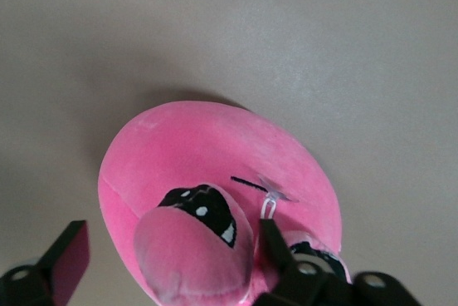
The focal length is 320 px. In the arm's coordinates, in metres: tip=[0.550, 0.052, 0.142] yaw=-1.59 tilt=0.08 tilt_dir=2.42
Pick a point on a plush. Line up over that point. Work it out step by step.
Plush: pixel (193, 171)
Going straight down, the gripper lands at: (180, 191)
Gap right in the image ≈ 0.009 m
Gap up in the image ≈ 0.011 m
Image right, in the arm's axes = (cos(yaw), sin(yaw)) = (cos(-1.59), sin(-1.59)) = (-0.019, -1.000)
Image up, in the arm's axes = (-sin(yaw), cos(yaw)) = (1.000, -0.019)
Move = gap right × image right + gap up × image up = 0.009 × (-0.019, -1.000) + 0.011 × (1.000, -0.019) = (0.011, -0.009) m
Target = tip + move = (0.550, 0.052) + (0.011, -0.009) = (0.561, 0.043) m
Length of the move = √(0.011² + (-0.009)²) = 0.014 m
Lined up before moving (within 0.02 m)? 0.014 < 0.02, so yes
